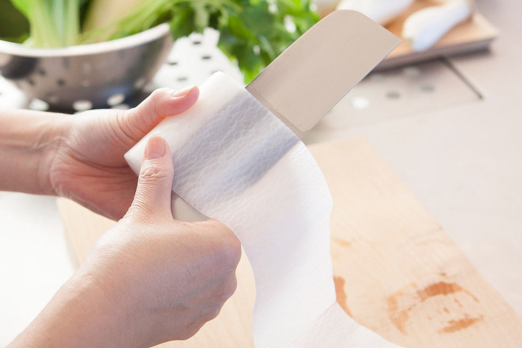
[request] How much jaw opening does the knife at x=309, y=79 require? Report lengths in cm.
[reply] 4.9 cm
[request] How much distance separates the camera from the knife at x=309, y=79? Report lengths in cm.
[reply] 56.1 cm
